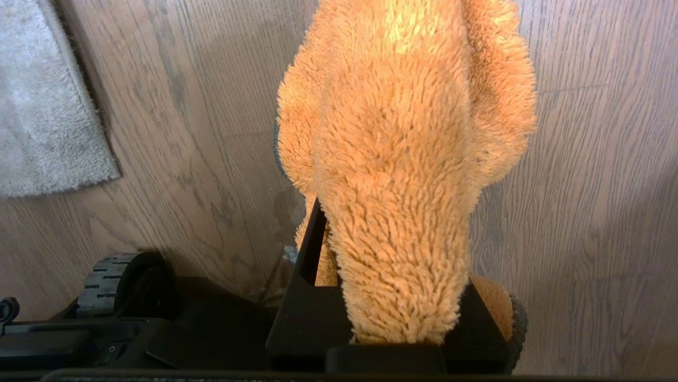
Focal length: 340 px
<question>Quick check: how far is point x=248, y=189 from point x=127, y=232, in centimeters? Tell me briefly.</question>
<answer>Around 21 cm.</answer>
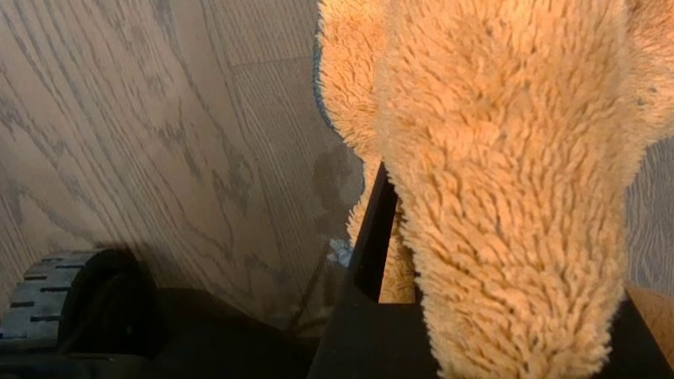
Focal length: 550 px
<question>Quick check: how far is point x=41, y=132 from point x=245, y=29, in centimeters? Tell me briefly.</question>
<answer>Around 22 cm.</answer>
